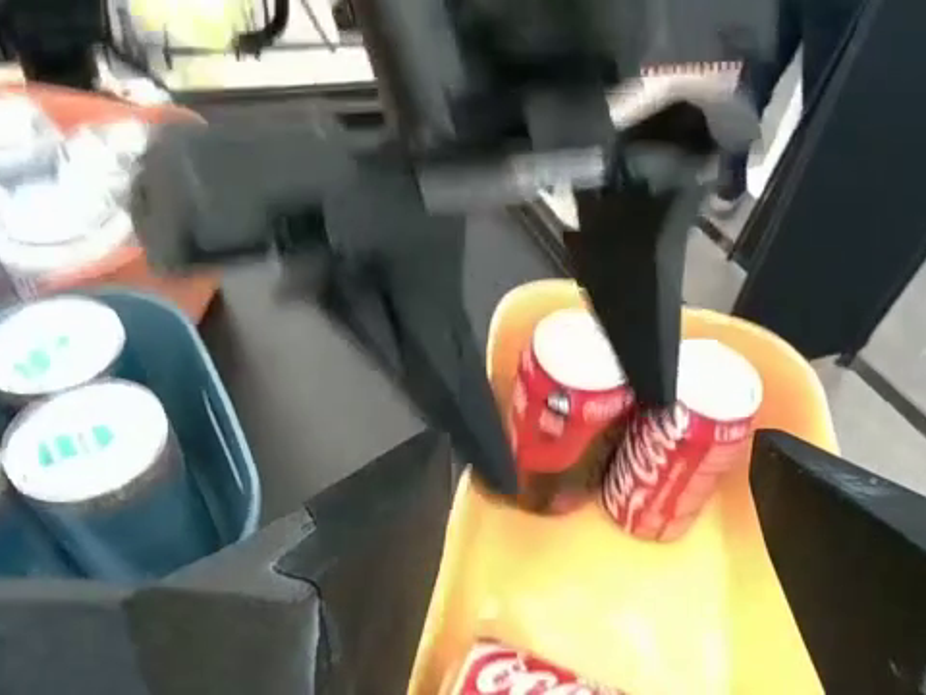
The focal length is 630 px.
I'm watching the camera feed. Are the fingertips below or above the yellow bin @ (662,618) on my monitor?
Above.
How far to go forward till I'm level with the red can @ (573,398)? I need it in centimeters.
~19.2 cm.
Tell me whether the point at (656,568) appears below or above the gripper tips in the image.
Below.
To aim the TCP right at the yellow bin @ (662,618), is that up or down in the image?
Down.
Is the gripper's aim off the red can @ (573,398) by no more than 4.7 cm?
No.
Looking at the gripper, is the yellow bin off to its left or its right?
Right.
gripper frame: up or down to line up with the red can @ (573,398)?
Down.
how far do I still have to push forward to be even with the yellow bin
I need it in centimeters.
~18.5 cm.
